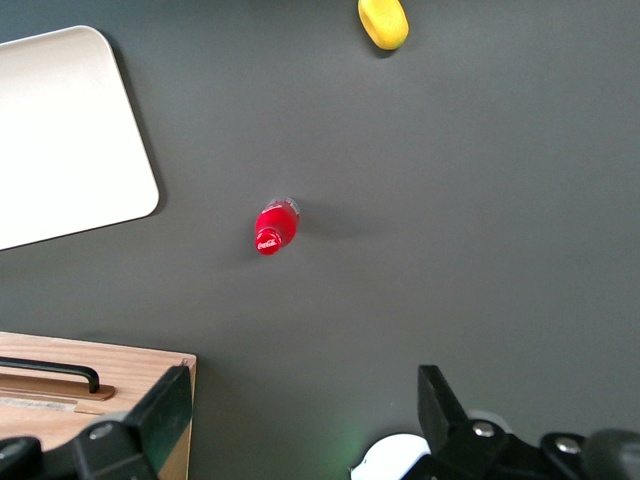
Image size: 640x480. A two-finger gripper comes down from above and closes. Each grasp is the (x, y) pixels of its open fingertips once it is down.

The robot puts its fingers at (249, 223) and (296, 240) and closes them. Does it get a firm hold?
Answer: Yes

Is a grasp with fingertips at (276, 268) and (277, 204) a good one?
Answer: Yes

